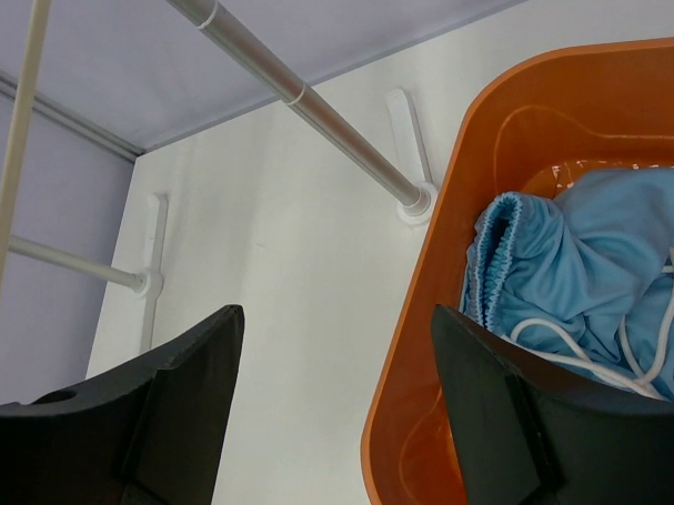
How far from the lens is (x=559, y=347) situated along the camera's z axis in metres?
0.346

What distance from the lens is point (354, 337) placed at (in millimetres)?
535

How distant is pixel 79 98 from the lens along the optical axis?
82.9cm

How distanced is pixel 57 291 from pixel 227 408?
86.4 cm

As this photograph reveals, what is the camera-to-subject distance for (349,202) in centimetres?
60.8

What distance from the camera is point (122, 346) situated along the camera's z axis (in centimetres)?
77.9

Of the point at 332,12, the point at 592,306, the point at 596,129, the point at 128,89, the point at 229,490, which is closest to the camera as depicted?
the point at 592,306

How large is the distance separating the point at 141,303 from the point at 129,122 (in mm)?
393

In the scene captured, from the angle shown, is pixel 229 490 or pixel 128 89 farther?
pixel 128 89

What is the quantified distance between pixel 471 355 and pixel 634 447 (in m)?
0.059

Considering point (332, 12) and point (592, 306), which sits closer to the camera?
point (592, 306)

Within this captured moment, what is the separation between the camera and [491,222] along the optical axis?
35.1cm

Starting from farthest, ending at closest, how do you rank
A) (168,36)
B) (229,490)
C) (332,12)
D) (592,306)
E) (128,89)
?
(128,89) > (168,36) > (332,12) > (229,490) > (592,306)

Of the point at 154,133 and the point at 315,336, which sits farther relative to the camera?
the point at 154,133

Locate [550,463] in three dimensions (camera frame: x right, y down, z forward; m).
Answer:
(0.034, 0.033, 0.067)

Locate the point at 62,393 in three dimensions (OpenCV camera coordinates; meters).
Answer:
(-0.049, 0.025, 0.076)

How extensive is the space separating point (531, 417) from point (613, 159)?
1.408ft

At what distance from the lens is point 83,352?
0.855m

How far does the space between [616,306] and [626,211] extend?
0.268 ft

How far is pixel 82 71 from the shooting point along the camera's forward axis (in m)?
0.759

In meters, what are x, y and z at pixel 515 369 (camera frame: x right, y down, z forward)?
(0.037, 0.024, 0.088)

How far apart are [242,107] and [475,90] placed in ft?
1.472

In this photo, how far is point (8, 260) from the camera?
76.6 centimetres
